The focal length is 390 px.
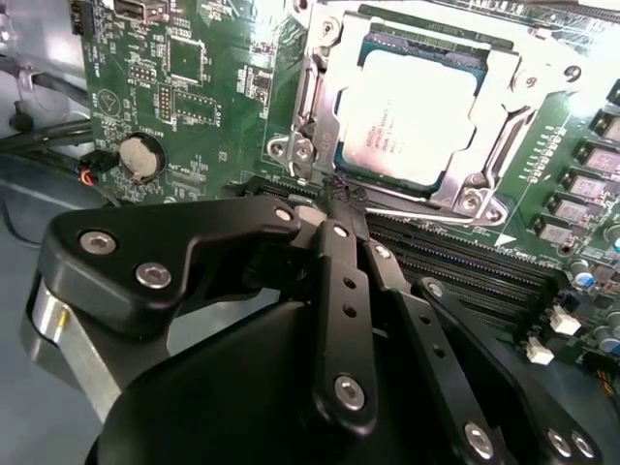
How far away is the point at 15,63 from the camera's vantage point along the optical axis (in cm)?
20.0

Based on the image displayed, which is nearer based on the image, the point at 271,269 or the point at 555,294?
the point at 271,269

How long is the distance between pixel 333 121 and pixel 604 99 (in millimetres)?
92

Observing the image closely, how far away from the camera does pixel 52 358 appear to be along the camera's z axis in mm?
75

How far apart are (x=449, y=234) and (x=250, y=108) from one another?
10.2 centimetres

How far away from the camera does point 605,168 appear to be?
131 millimetres

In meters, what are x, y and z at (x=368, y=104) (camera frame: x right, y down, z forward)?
(0.022, -0.046, 0.141)

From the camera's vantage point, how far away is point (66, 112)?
0.696 feet

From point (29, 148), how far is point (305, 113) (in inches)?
6.76

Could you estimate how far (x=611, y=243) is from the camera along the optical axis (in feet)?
0.476

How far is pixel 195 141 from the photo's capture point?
179 mm

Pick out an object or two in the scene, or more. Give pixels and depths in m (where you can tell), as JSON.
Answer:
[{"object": "cpu cover", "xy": [513, 81], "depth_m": 0.127}, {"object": "thin wire locking lever", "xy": [426, 216]}]

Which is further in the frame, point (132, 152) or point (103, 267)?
point (132, 152)

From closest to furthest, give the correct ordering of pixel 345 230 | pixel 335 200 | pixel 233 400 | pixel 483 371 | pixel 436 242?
pixel 233 400
pixel 483 371
pixel 345 230
pixel 335 200
pixel 436 242

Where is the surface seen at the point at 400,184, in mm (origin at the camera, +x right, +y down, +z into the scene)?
(37, -19, 155)

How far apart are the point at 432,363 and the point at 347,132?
0.317ft

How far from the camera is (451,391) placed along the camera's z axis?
7.3 cm

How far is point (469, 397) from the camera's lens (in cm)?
7.4
